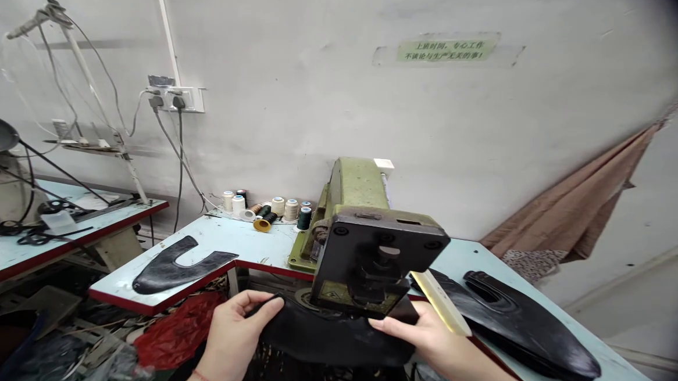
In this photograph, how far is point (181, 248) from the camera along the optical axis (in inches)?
16.71

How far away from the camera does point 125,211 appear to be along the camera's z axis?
0.496 metres

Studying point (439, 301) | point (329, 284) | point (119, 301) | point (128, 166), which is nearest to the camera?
point (329, 284)

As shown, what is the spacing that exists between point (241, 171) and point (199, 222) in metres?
0.308

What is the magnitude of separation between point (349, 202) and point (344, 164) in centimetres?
12.7

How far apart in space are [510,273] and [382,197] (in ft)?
2.205

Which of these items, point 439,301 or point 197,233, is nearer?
point 439,301

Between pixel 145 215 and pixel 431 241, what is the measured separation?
3.075 feet

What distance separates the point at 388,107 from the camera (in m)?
0.547

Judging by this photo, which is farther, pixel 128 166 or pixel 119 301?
pixel 128 166

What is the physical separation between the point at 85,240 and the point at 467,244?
127.7 centimetres

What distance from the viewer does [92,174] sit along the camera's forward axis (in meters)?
0.653

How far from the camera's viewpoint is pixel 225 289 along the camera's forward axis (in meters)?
0.856

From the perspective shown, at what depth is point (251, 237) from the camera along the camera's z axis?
544 millimetres

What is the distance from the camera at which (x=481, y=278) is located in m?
0.540

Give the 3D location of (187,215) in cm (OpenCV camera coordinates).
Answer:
(-72.2, 16.3, 71.7)

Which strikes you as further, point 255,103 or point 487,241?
point 487,241

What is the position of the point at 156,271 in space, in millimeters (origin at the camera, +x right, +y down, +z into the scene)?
(-437, 267, 332)

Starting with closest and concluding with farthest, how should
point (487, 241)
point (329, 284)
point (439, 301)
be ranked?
point (329, 284) → point (439, 301) → point (487, 241)

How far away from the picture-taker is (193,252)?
0.421m

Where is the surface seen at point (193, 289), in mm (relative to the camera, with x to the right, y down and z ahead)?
(-331, 312, 338)

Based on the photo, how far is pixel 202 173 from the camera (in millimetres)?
651

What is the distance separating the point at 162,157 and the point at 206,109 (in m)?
0.350
